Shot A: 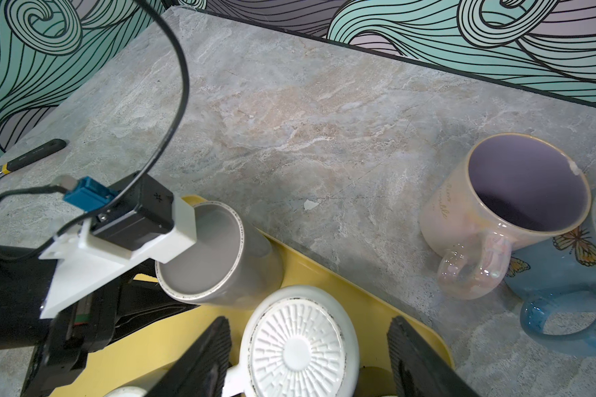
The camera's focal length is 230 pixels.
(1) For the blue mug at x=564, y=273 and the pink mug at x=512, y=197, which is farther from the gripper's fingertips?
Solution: the pink mug
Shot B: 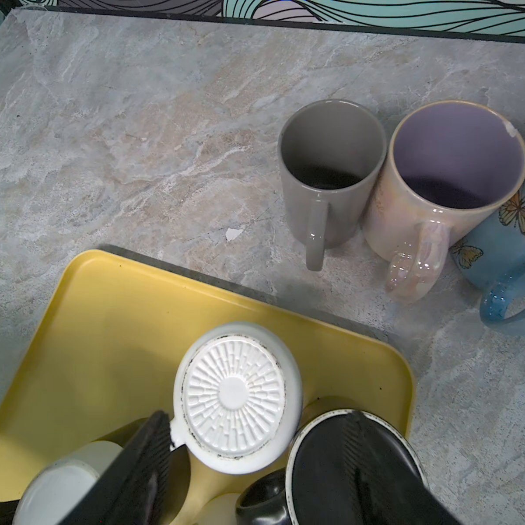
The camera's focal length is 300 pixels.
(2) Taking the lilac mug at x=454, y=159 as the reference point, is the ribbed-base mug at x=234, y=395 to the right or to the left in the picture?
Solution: left
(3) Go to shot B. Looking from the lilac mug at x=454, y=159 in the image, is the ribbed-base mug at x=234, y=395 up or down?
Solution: down
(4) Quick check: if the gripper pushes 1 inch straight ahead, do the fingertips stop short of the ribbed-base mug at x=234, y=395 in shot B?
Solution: yes
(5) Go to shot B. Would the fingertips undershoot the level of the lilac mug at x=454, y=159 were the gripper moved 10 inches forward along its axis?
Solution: no
